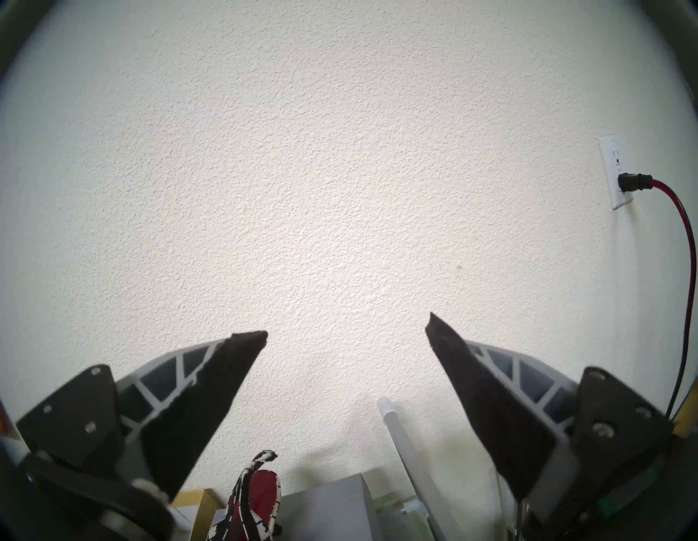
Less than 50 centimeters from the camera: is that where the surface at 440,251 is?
Yes
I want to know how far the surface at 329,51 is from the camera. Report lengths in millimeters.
Estimated at 265 millimeters.
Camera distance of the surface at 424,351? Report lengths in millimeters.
I'd estimate 314 millimeters.
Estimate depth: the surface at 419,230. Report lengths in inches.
12 inches from the camera.
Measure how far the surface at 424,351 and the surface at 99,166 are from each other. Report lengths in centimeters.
Around 43 centimeters.
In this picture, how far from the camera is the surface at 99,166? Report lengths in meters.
Depth: 0.24 meters.
